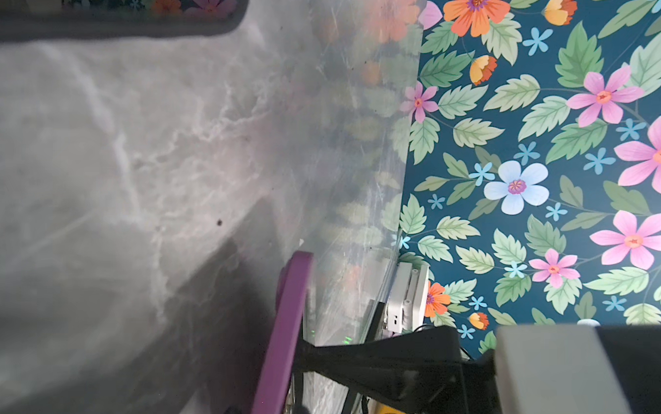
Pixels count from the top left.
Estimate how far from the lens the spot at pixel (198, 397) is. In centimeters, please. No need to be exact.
10
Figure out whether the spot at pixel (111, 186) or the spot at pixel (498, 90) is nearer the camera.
spot at pixel (111, 186)
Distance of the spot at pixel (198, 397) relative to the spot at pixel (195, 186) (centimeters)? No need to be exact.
6
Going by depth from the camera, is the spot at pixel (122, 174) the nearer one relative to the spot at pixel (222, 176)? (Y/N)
Y
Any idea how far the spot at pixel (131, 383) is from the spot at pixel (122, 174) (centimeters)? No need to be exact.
5
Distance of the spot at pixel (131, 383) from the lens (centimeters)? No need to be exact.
7
